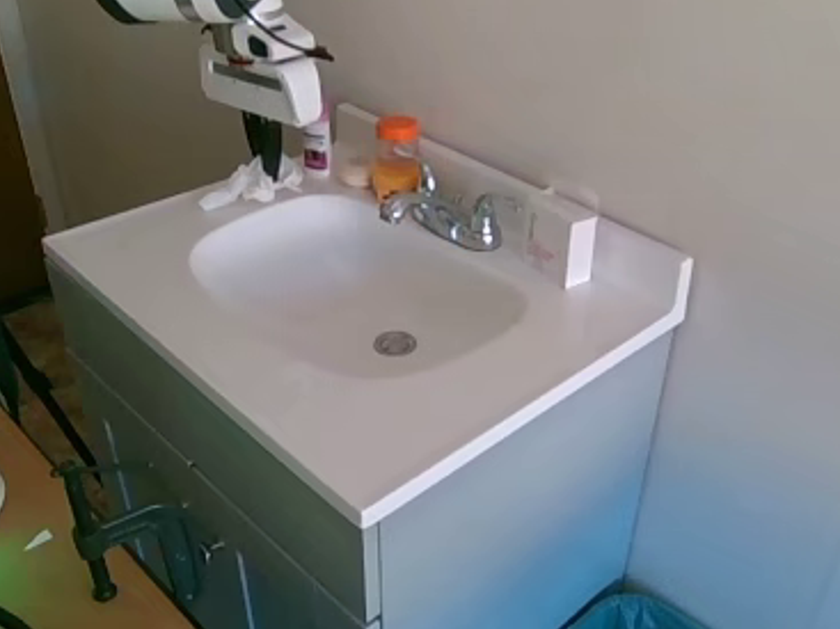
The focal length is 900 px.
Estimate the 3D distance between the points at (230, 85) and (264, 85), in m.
0.074
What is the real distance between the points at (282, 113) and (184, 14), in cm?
16.2
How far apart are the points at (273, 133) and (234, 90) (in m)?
0.071
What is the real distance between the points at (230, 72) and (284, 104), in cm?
11.0
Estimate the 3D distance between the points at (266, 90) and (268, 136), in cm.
6.8
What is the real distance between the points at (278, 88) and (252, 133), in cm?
10.5
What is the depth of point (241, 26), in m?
1.036
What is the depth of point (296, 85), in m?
1.042
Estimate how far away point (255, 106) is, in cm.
110.8
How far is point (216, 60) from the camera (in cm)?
112.9
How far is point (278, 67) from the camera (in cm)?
103.2
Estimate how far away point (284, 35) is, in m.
1.037
